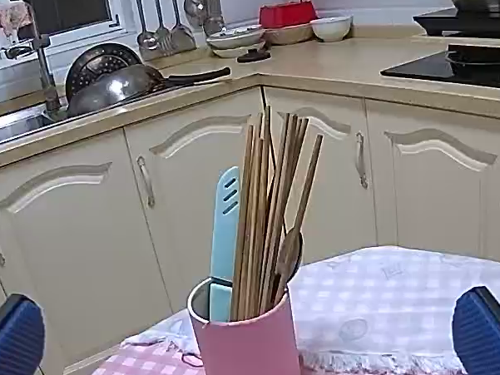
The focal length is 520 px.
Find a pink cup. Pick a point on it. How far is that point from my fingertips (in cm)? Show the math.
Where the fingertips would meet: pixel (254, 291), depth: about 12.9 cm
Pink cup: pixel (252, 359), depth: about 37.2 cm
Ahead = object depth - fingertip depth = 37.2 - 12.9 = 24.3 cm
Right of the fingertips: about 0.1 cm
Down from the fingertips: about 12.5 cm
Distance = sqrt(ahead^2 + right^2 + down^2) = sqrt(24.3^2 + 0.1^2 + 12.5^2) = 27.3 cm
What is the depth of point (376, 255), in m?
0.607
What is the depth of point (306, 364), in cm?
44.8
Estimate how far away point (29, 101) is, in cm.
167.1
